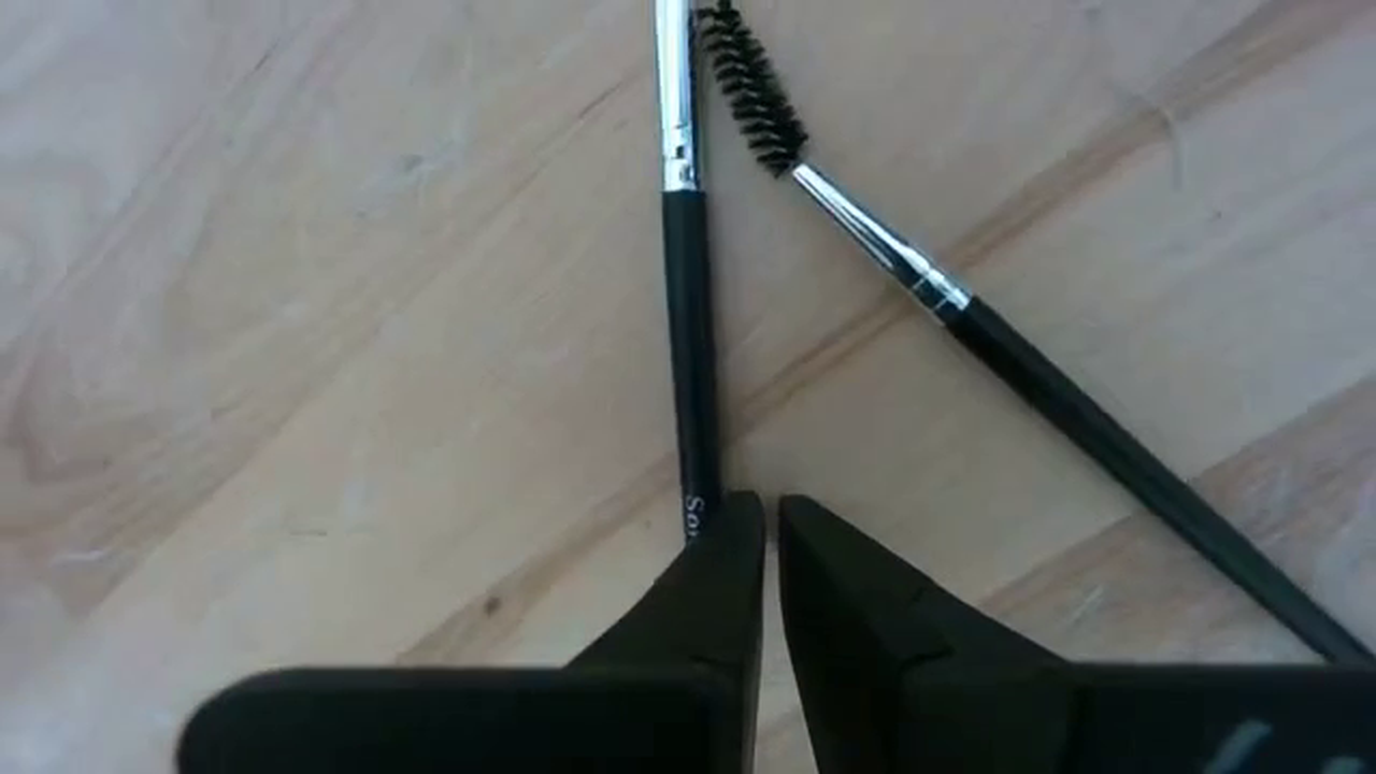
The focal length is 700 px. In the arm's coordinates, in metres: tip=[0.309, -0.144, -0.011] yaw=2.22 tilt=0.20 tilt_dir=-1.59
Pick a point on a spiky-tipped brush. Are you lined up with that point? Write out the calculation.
Spiky-tipped brush: at (766, 117)
Where the gripper would land: (758, 514)
Error right in the image ~ 0.001 m
Error up in the image ~ 0.059 m
Image right, in the arm's axes = (cos(yaw), sin(yaw)) = (cos(2.22), sin(2.22)) = (-0.605, 0.797)
Image up, in the arm's axes = (-sin(yaw), cos(yaw)) = (-0.797, -0.605)
Move = error right * image right + error up * image up = 0.001 * (-0.605, 0.797) + 0.059 * (-0.797, -0.605) = (-0.048, -0.035) m
New position = tip + move = (0.309, -0.144) + (-0.048, -0.035) = (0.261, -0.179) m
Length of the move = sqrt((-0.048)**2 + (-0.035)**2) = 0.059 m
Lined up (within 0.02 m)? 0.059 >= 0.02, so no
